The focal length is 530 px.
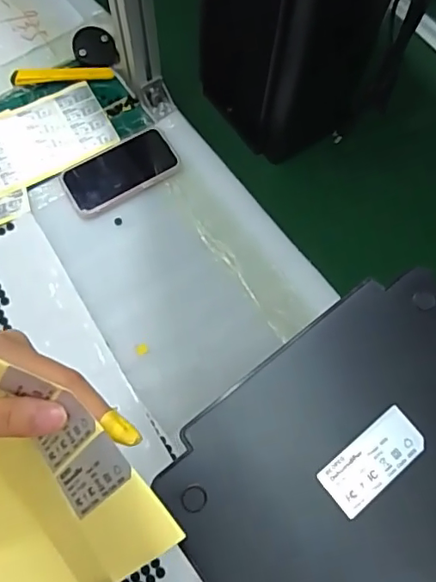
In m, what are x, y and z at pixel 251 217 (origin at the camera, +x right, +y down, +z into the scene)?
(0.046, -0.101, 0.684)

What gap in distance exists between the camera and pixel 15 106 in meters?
0.748

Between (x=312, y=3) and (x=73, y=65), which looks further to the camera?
(x=73, y=65)

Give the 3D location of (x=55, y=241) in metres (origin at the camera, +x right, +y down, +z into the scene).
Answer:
(-0.204, -0.068, 0.684)

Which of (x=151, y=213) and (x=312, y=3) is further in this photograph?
(x=151, y=213)

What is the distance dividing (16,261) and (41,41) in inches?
13.78

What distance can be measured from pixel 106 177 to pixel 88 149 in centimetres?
6.1

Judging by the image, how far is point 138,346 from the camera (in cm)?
64.2

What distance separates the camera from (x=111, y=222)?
0.690 meters

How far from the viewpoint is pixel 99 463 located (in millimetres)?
255

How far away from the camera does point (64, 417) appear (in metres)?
0.258

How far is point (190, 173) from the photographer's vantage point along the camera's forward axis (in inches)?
27.65

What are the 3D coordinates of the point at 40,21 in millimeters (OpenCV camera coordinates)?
(-261, -407, 783)

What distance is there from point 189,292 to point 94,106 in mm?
307

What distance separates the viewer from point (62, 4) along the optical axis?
0.791 m

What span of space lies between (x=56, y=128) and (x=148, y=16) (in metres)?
0.196

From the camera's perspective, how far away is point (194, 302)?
2.154 feet

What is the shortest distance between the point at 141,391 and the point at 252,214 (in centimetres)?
26.1

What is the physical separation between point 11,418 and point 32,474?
0.086 m

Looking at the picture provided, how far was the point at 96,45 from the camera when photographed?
2.533 feet
